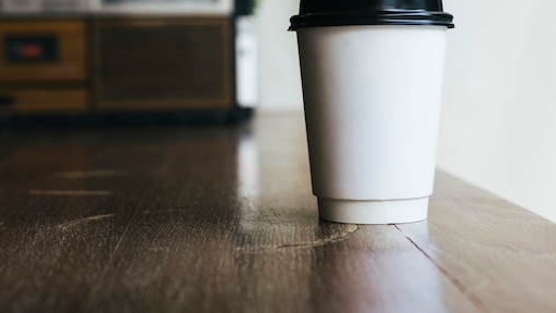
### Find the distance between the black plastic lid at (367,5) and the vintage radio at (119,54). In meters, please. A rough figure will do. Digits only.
0.86

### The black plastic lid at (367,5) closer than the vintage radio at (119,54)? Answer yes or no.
Yes.

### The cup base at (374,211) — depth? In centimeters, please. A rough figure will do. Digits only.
74

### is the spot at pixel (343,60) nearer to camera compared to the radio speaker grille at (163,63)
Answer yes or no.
Yes.

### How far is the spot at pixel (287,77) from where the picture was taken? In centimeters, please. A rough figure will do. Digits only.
180

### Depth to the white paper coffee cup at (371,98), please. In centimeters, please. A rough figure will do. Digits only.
72

